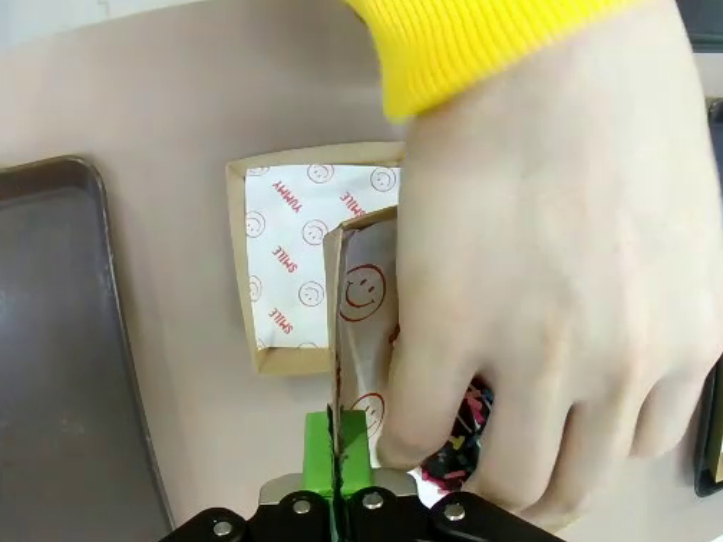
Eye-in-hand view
Report the depth value at the box wall located at (362, 287).
Answer: About 5.4 inches from the camera.
Report the depth value at the spot at (357, 145).
Answer: About 13.9 inches from the camera.
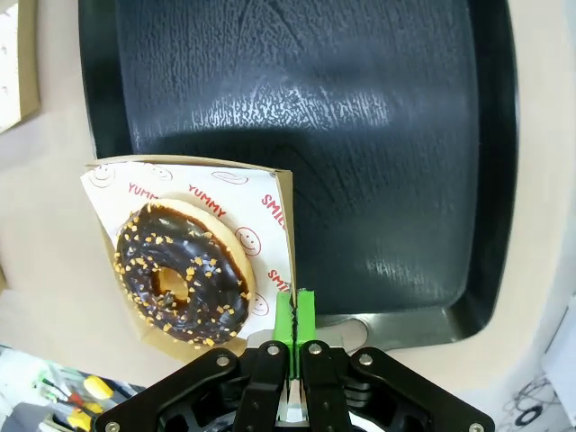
Report the depth value at the spot at (403, 274).
Answer: About 9.3 inches from the camera.
Report the depth value at the spot at (373, 343).
Answer: About 9.5 inches from the camera.
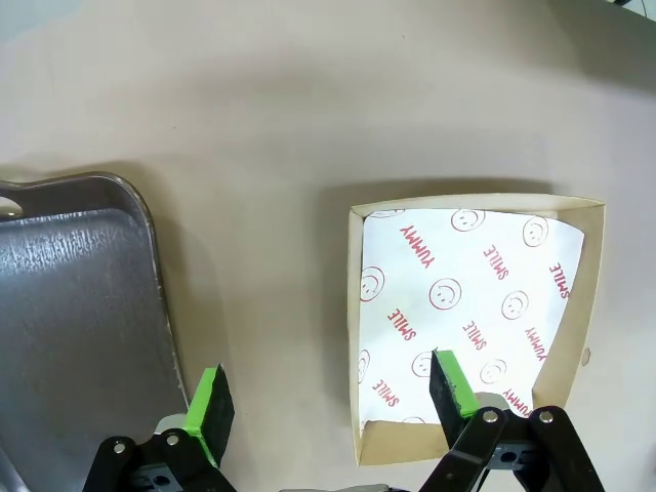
Report the depth value at the empty box located at (472, 308).
Answer: About 7.5 inches from the camera.
Report the depth value at the spot at (548, 395).
Answer: About 7.7 inches from the camera.
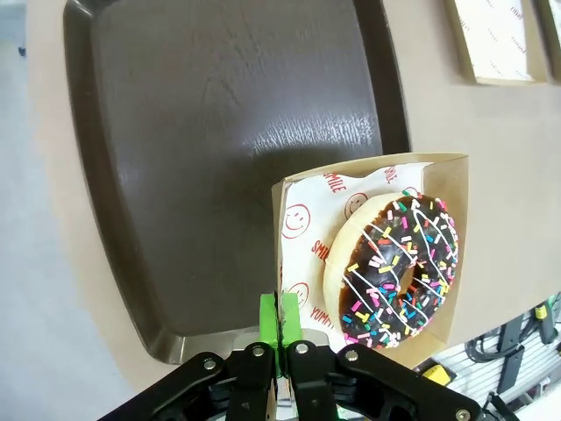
Report the depth value at the paper-lined box located at (301, 219).
Answer: About 5.6 inches from the camera.
Report the depth value at the spot at (198, 292).
Answer: About 11.8 inches from the camera.
